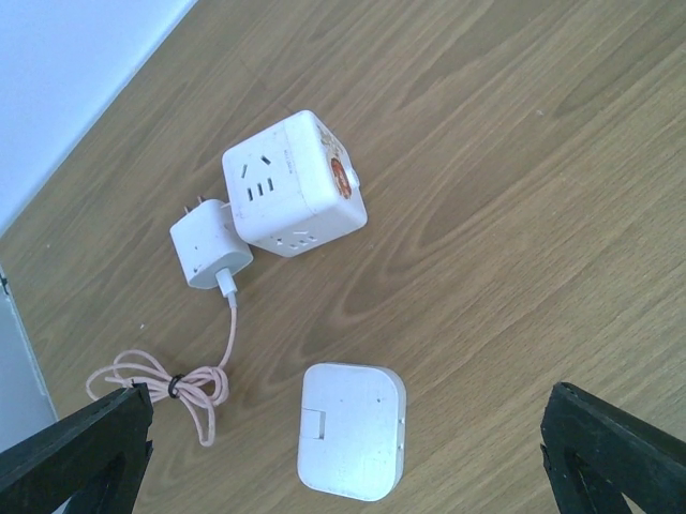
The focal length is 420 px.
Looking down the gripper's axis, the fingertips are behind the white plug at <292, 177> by 13.5 centimetres.
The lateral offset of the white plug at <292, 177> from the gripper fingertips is 2.5 centimetres left.
